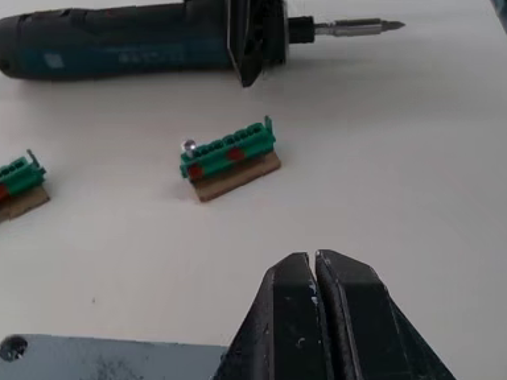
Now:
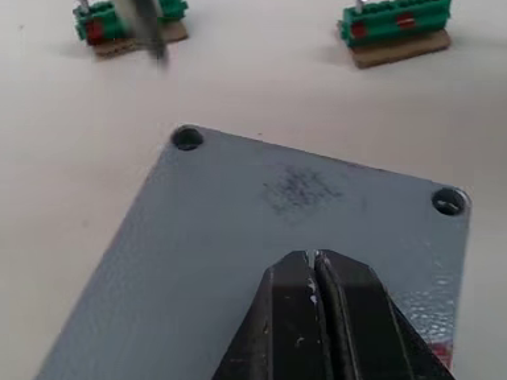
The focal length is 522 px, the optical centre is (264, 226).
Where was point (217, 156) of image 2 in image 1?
[40, 360]
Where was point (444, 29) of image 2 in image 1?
[273, 151]
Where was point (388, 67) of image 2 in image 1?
[229, 196]
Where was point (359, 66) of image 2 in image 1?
[202, 200]
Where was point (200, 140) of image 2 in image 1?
[24, 347]
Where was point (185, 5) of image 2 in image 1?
[43, 171]
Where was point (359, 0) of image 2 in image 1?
[188, 148]
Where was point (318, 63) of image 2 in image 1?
[167, 204]
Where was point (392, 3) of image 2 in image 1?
[221, 141]
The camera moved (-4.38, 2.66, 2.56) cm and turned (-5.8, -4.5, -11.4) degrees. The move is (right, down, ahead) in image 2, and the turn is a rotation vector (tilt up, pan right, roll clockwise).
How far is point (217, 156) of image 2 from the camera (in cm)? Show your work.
Same point in image 1: (40, 360)
Lens distortion: small
With the camera's turn undone = (40, 360) rotated by (5.8, 4.5, 11.4) degrees = (74, 262)
Disparity in x = 74 - 217 = -143 px
Pixels from centre = 74 - 264 = -190 px
Depth = (focal length * move right - pixels from centre * move ahead) / disparity = (522 * (-4.38) - (-190) * 2.56) / (-143) = (-2286.36 - (-486.4)) / (-143) = -1799.96 / (-143) = 12.6 cm
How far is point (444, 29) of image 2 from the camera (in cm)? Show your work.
Same point in image 1: (273, 151)
Lens distortion: small
With the camera's turn undone = (273, 151) rotated by (5.8, 4.5, 11.4) degrees = (335, 103)
Disparity in x = 335 - 444 = -109 px
Pixels from centre = 335 - 264 = 71 px
Depth = (focal length * move right - pixels from centre * move ahead) / disparity = (522 * (-4.38) - 71 * 2.56) / (-109) = (-2286.36 - 181.76) / (-109) = -2468.12 / (-109) = 22.6 cm
